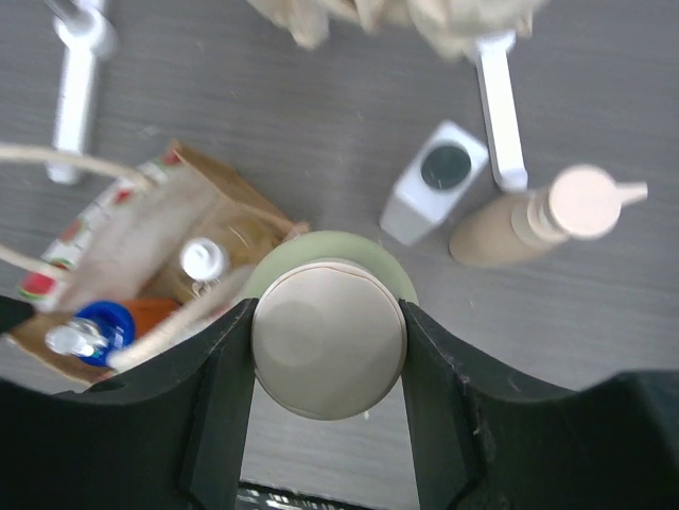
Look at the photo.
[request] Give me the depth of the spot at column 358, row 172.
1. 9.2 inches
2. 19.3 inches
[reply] 2
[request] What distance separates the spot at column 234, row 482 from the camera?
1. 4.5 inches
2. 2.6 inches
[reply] 1
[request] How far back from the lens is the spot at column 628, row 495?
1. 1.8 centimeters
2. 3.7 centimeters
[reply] 2
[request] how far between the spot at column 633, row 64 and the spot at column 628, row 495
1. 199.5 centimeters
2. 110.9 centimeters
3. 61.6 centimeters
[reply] 3
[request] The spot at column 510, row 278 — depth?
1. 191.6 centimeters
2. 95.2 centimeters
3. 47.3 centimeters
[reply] 3
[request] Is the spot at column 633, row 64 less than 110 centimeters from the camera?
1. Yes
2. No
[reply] 1
